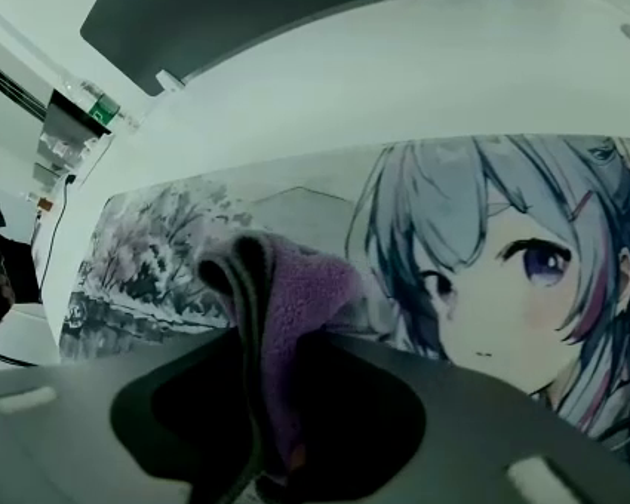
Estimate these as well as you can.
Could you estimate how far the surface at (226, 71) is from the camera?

~282 mm.

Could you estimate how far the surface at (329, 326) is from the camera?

~117 mm.

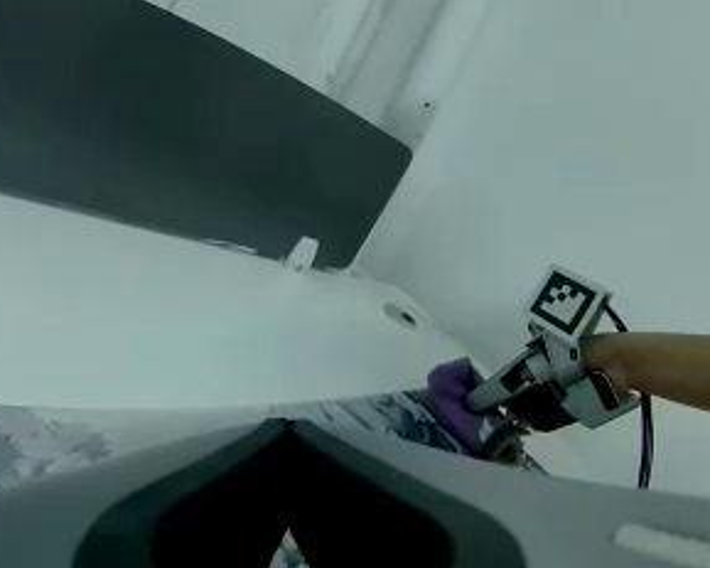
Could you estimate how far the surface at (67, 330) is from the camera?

~224 mm.

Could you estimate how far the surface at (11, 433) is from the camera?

~142 mm.

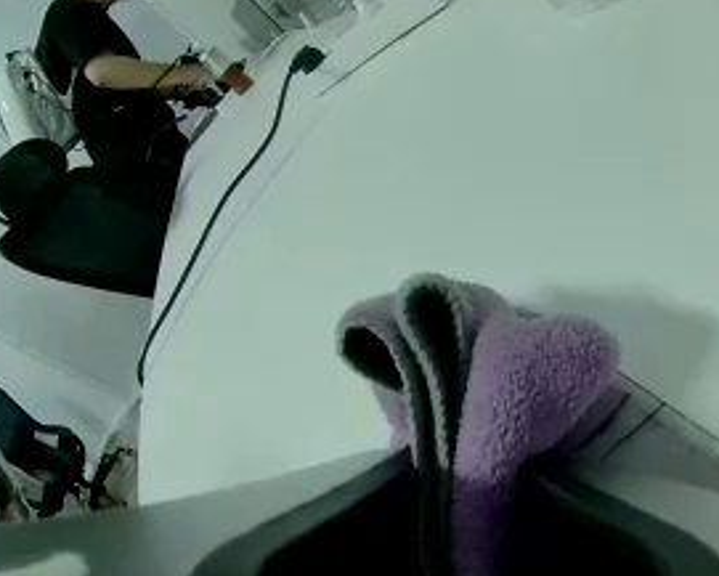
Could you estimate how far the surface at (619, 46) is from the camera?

~154 mm.

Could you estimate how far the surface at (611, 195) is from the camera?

~124 mm.

